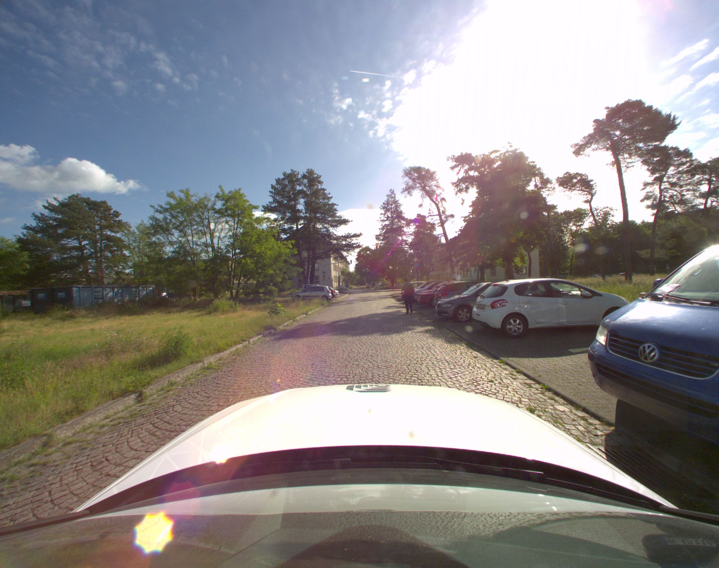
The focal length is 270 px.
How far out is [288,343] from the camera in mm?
7344

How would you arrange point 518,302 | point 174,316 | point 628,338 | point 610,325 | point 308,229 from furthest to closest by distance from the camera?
point 308,229 > point 174,316 > point 518,302 > point 610,325 > point 628,338

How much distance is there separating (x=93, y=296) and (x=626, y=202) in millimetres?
44142

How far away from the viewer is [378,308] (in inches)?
623

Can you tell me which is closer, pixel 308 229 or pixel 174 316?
pixel 174 316

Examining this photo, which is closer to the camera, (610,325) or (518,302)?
(610,325)

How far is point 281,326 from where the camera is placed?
1045 centimetres

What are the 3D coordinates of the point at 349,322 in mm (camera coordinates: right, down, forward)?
(-609, 1531, 10536)

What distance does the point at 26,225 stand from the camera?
136ft

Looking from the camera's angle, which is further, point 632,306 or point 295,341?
point 295,341

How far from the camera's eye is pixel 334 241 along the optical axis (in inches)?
1946

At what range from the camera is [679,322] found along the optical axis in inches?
91.5

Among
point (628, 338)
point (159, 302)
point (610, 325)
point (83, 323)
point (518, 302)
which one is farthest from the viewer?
point (159, 302)

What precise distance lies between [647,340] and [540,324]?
16.4 feet

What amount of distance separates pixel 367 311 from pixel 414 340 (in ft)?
24.5

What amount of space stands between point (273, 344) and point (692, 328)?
7413 mm

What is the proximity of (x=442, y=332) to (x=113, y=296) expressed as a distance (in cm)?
2306

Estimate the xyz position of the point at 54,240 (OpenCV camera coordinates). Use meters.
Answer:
(-48.83, -6.55, 42.39)

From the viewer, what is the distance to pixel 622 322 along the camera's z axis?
2.80m

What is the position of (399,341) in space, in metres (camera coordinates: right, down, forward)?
(0.87, 1.47, 6.78)

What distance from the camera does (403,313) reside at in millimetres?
13020

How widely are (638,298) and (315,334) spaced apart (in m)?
7.08

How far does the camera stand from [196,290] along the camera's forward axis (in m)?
24.4
